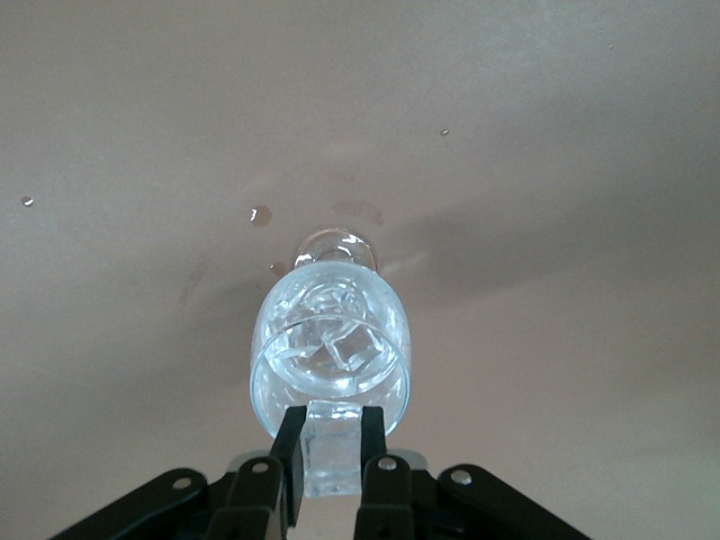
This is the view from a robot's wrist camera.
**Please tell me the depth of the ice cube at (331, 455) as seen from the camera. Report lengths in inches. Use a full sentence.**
From the lens, the ice cube at (331, 455) is about 5.7 in away.

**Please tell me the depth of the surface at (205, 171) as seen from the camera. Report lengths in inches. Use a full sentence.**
From the lens, the surface at (205, 171) is about 13.4 in away.

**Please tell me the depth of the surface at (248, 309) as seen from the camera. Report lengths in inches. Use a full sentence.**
From the lens, the surface at (248, 309) is about 14.6 in away.

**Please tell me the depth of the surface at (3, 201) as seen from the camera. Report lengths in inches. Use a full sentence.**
From the lens, the surface at (3, 201) is about 13.4 in away.

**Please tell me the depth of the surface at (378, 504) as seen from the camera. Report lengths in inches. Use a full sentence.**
From the lens, the surface at (378, 504) is about 3.7 in away.

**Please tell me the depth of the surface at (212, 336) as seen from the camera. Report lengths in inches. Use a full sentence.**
From the lens, the surface at (212, 336) is about 14.8 in away.

